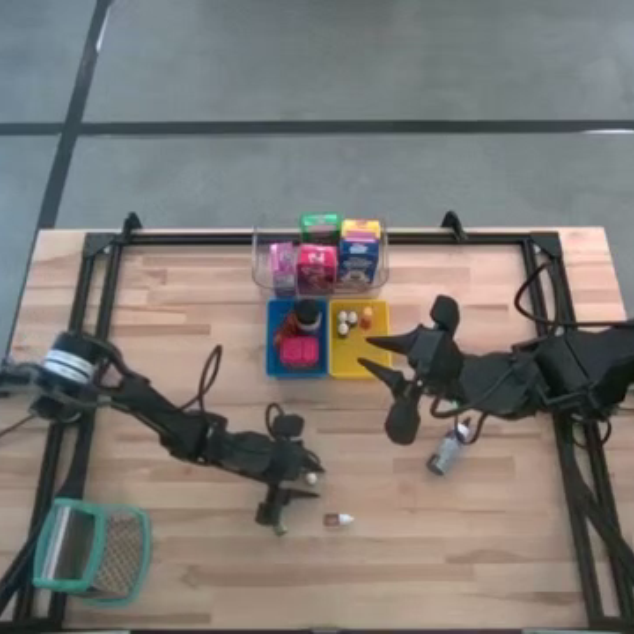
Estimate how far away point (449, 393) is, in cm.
66.3
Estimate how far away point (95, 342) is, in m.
0.715
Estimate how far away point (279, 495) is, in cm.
92.2
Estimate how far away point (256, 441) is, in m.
0.840
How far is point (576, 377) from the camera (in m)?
0.609
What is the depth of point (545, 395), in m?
0.600
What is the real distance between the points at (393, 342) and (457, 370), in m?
0.095
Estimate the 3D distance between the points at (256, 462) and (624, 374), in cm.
56.6
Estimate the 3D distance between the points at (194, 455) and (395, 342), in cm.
37.5
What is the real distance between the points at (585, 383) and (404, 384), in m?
0.200
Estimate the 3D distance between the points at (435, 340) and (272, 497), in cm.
45.8
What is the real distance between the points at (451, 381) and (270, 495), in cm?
42.5
